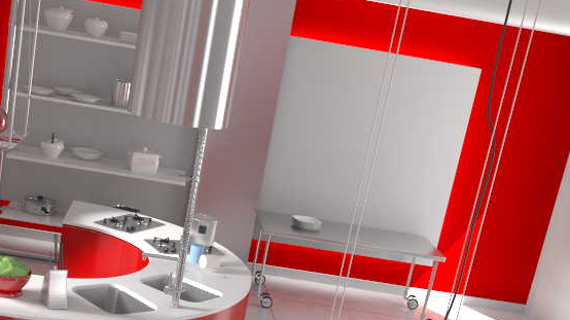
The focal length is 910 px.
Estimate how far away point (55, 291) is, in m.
4.341
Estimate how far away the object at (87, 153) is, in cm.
778.4
